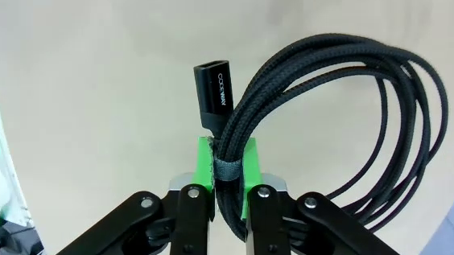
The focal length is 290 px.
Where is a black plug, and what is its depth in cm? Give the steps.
Pixel: (212, 75)
Edges: (210, 62), (221, 135)
Span in the image = sqrt((221 - 210)^2 + (135 - 62)^2) = 74 px
Actual span: about 3.5 cm
Depth = focal length * actual span / span in the image = 290 * 3.5 / 74 = 13.7 cm
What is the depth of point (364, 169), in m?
0.258
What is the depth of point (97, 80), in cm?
24.0
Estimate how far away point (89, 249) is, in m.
0.081
